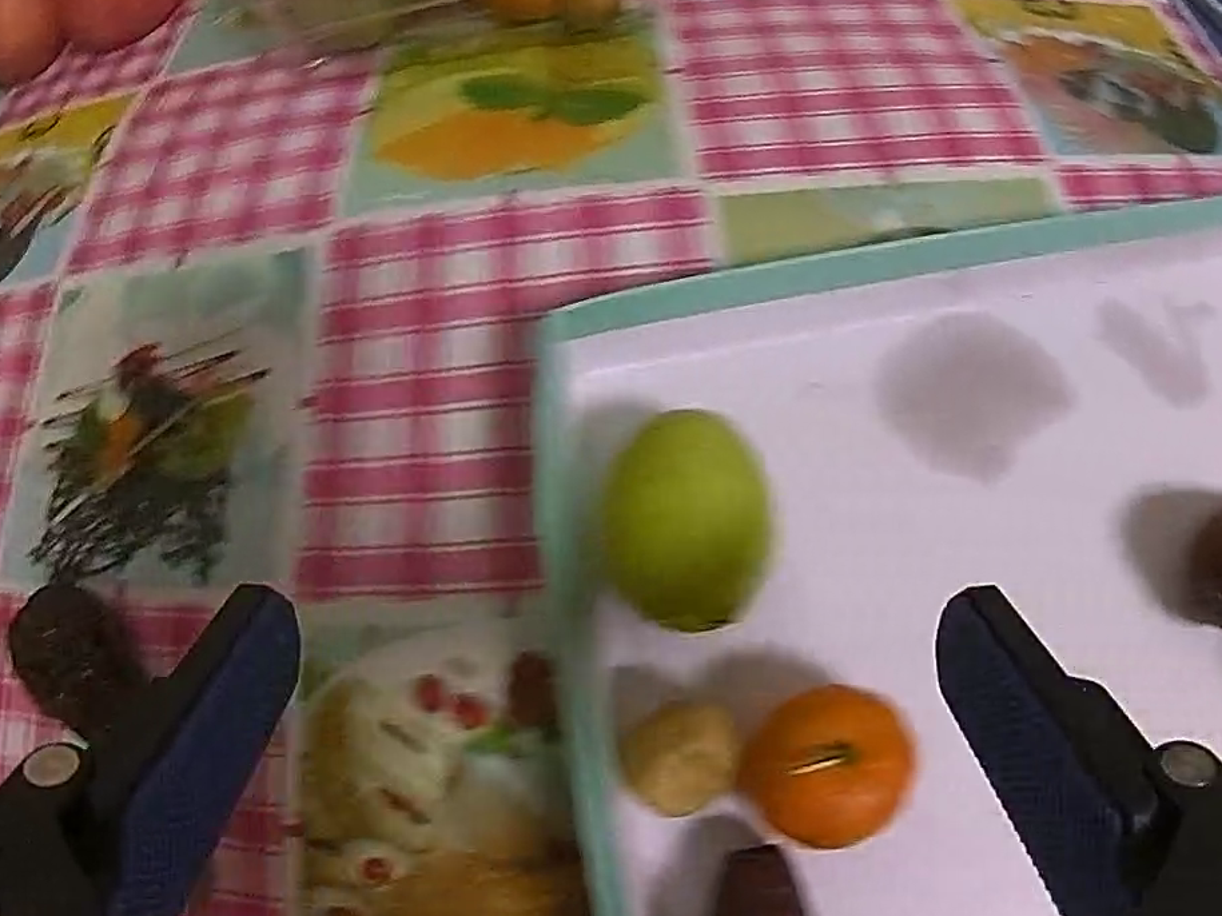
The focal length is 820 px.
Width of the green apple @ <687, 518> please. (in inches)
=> About 1.5 in across.
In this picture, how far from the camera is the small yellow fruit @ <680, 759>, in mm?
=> The small yellow fruit @ <680, 759> sits about 155 mm away.
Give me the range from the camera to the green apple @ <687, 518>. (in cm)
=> 16.6 cm.
